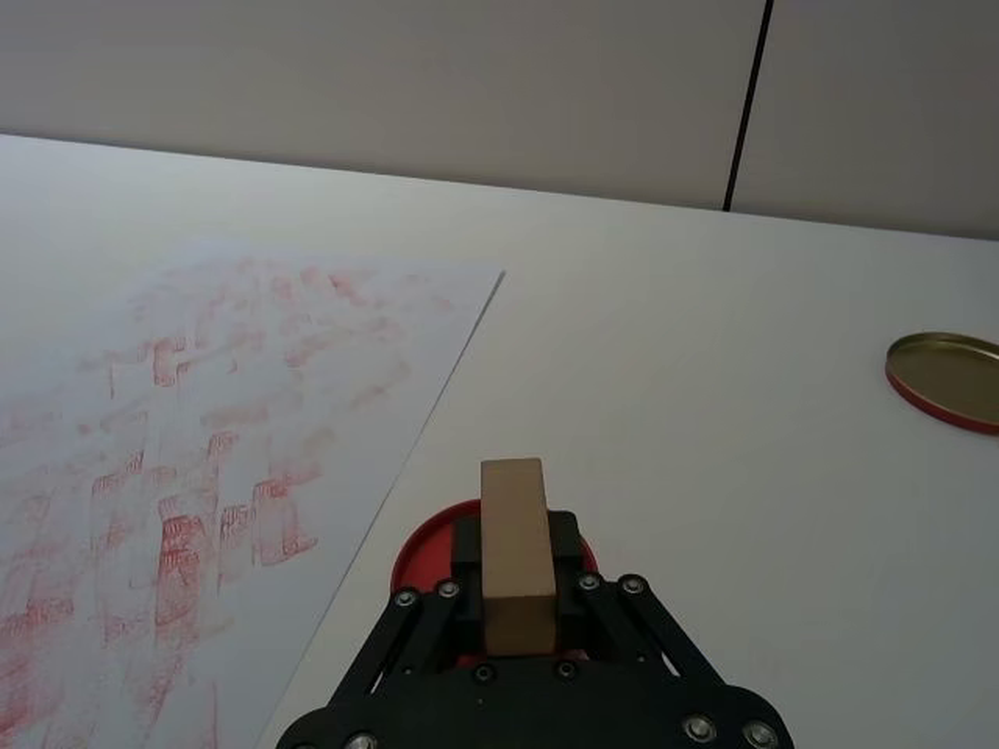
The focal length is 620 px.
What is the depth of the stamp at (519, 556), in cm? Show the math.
True size: about 1.7 cm
Edge pixels: (482, 559), (553, 555)
Apparent size = sqrt((553 - 482)^2 + (559 - 555)^2) = 71 px
Distance from the camera = focal length * true size / apparent size = 620 * 1.7 / 71 = 14.8 cm
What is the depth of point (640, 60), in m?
0.38
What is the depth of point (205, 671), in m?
0.18
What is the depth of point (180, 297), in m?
0.34
